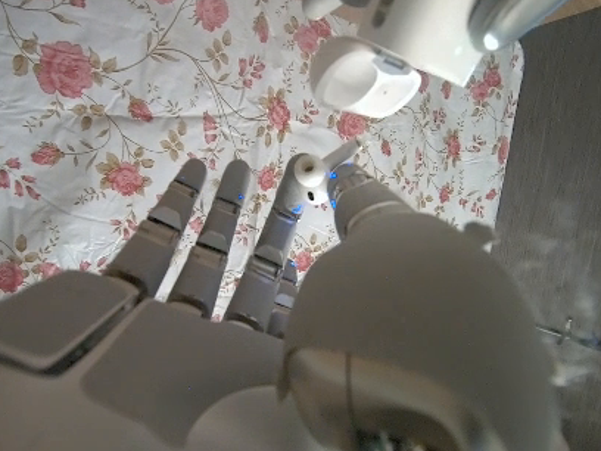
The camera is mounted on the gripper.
| spatial distance point [414, 156] to point [376, 140] (cm) | 14.7 |
| farther from viewpoint point [482, 143] vs point [289, 93] | point [482, 143] |
| farther of point [102, 233] and point [376, 140] | point [376, 140] |
